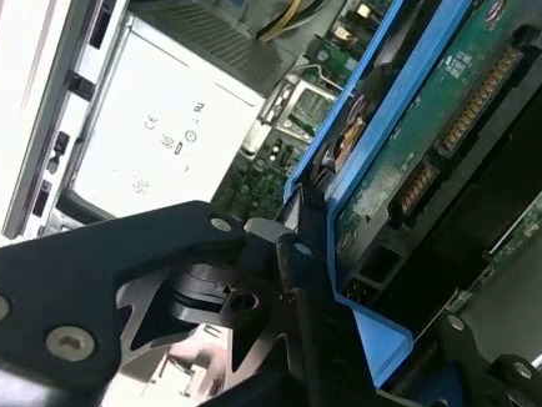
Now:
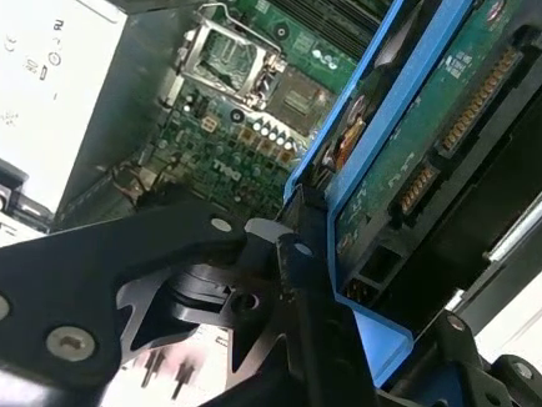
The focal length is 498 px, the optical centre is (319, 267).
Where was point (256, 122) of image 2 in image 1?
hidden
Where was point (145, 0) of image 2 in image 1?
[265, 75]
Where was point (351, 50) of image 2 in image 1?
hidden
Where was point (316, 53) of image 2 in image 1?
hidden
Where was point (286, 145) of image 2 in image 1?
hidden
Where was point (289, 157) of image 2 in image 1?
hidden
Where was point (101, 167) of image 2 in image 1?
hidden
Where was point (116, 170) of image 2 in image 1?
hidden
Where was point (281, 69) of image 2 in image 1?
hidden
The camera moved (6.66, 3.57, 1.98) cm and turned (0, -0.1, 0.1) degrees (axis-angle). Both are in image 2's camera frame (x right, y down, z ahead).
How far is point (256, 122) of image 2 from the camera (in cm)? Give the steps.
In image 1: hidden, so can't triangulate
Estimated depth ≈ 40.0 cm
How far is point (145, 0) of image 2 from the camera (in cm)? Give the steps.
In image 1: (265, 75)
Lens distortion: small
Corrected for the turn = (265, 75) rotated by (0, 0.1, -0.1) degrees = (266, 75)
Parallax in x = 266 - 145 = 121 px
Pixels from centre = 266 - 319 = -53 px
Depth = (focal length · move right - pixels from centre · move ahead) / parallax = (498 · 6.66 - (-53) · 1.98) / 121 = (3316.68 - (-104.94)) / 121 = 3421.62 / 121 = 28.3 cm
